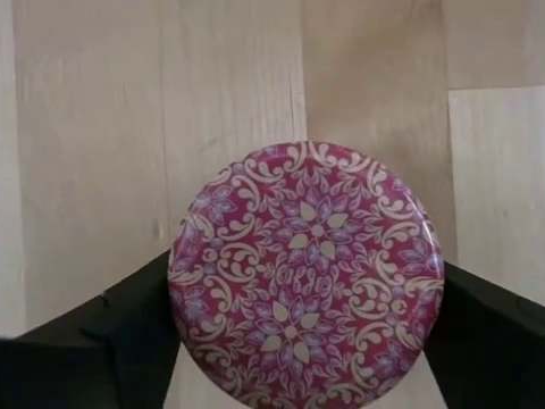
Is it the pink holder at column 305, row 273 or the surface at column 385, row 56 that's farther from the camera? Answer in a sentence. It would be the surface at column 385, row 56.
What's the depth to the surface at column 488, row 234? Tell me briefly. About 127mm.
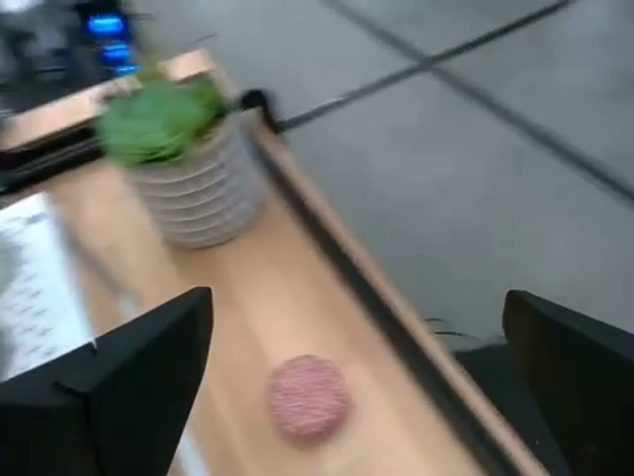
Is it the pink candle stick holder at column 307, row 394 or the surface at column 366, row 60 that's farther from the camera? Answer in a sentence. It would be the surface at column 366, row 60.
What's the depth to the surface at column 60, row 347? Tell me briefly. About 251mm.
